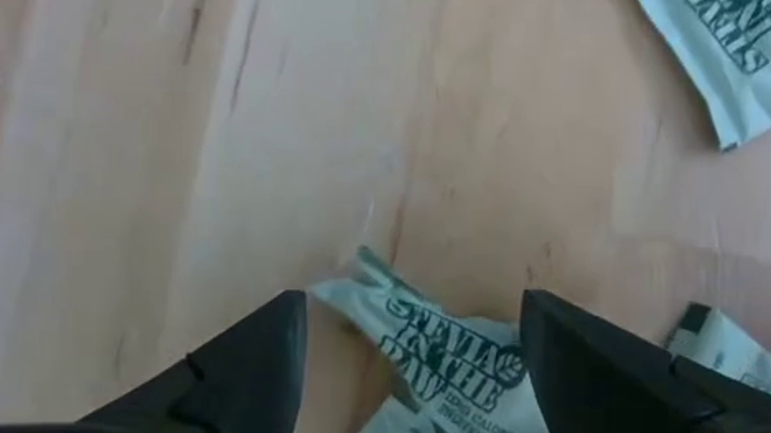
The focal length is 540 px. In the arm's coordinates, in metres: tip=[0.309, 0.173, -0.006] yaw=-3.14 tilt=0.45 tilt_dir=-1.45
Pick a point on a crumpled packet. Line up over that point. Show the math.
Crumpled packet: pixel (453, 366)
Where the gripper would land: (428, 318)
Gap right in the image ≈ 0.005 m
Gap up in the image ≈ -0.009 m
Image right, in the arm's axes = (cos(yaw), sin(yaw)) = (cos(-3.14), sin(-3.14)) = (-1.000, -0.002)
Image up, in the arm's axes = (-sin(yaw), cos(yaw)) = (0.002, -1.000)
Move = gap right × image right + gap up × image up = 0.005 × (-1.000, -0.002) + (-0.009) × (0.002, -1.000) = (-0.005, 0.009) m
Target = tip + move = (0.309, 0.173) + (-0.005, 0.009) = (0.304, 0.182) m
Length of the move = √((-0.005)² + 0.009²) = 0.010 m
Lined up already (within 0.02 m)? 0.010 < 0.02, so yes
